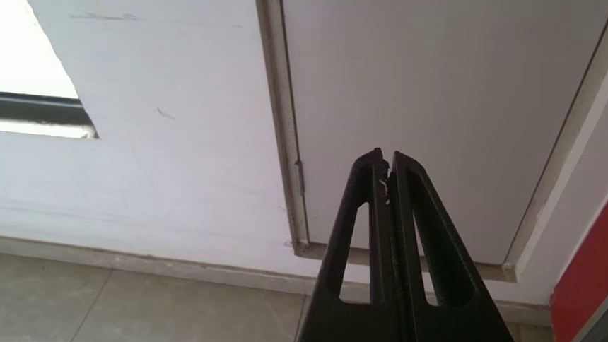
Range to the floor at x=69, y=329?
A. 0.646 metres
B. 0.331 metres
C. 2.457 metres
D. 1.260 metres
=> D. 1.260 metres
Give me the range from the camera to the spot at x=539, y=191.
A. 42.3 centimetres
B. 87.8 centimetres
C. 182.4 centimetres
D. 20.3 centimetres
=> B. 87.8 centimetres
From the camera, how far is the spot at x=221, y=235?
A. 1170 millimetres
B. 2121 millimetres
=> A. 1170 millimetres
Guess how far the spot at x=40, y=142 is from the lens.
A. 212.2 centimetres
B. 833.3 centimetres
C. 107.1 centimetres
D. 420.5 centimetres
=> C. 107.1 centimetres
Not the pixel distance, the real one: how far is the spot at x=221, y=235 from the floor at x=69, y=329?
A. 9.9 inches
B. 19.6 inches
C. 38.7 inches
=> B. 19.6 inches
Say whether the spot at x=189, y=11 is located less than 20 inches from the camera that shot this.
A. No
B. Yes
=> A. No
